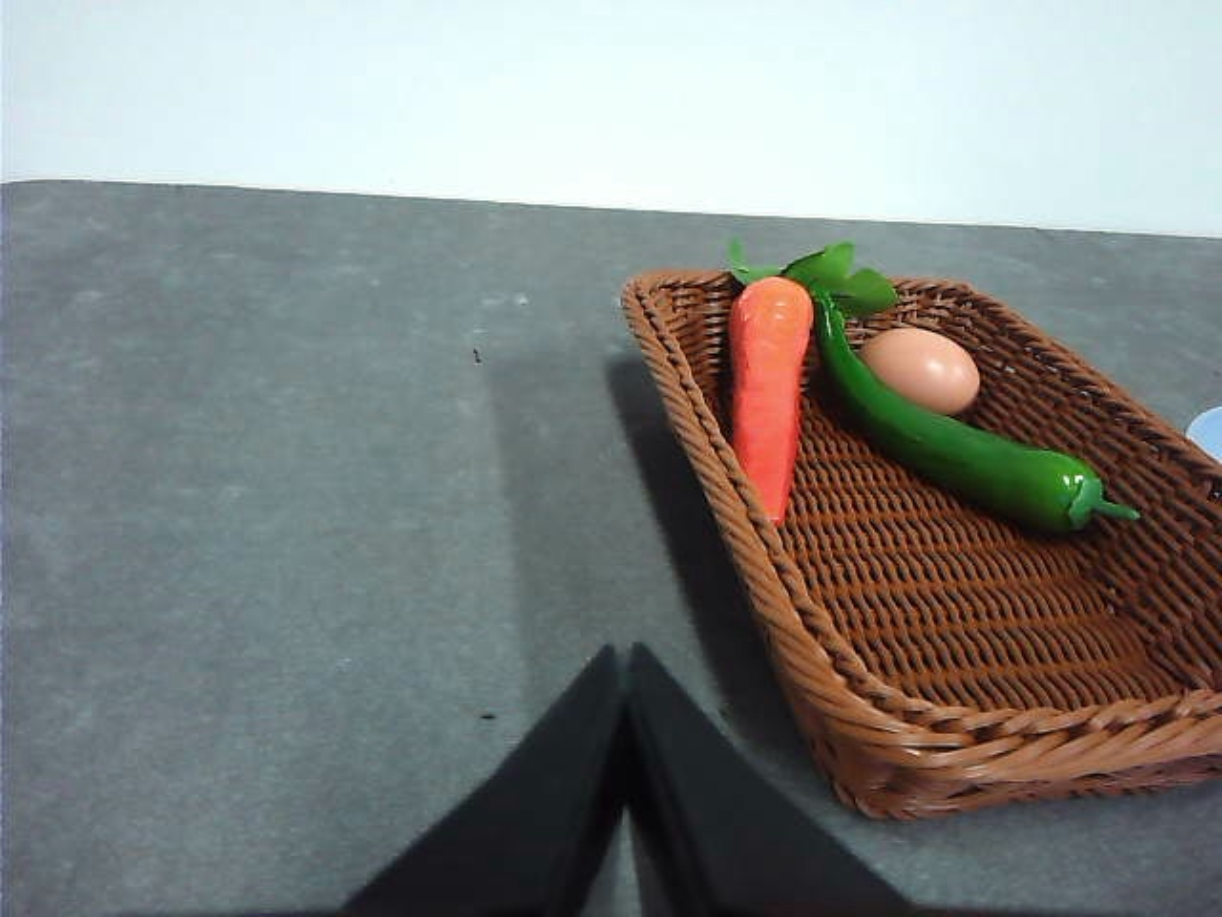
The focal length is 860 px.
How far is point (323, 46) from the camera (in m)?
0.62
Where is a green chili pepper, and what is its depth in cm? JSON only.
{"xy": [944, 446], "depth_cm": 37.2}
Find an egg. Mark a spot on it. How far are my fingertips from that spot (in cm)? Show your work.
Where the fingertips would meet: pixel (632, 668), depth: about 12.3 cm
Egg: pixel (921, 367), depth: about 41.1 cm
Forward = object depth - fingertip depth = 41.1 - 12.3 = 28.8 cm
Right of the fingertips: about 13.9 cm
Down from the fingertips: about -7.3 cm
Straight-line distance = sqrt(forward^2 + right^2 + down^2) = sqrt(28.8^2 + 13.9^2 + (-7.3)^2) = 32.8 cm
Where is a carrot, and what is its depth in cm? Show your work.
Position in the image: (770, 386)
Edges: (734, 401), (800, 401)
Apparent span = 800 - 734 = 66 px
True span: about 2.9 cm
Depth = focal length * true span / apparent span = 860 * 2.9 / 66 = 37.8 cm
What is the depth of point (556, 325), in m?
0.52
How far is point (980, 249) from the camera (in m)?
0.74
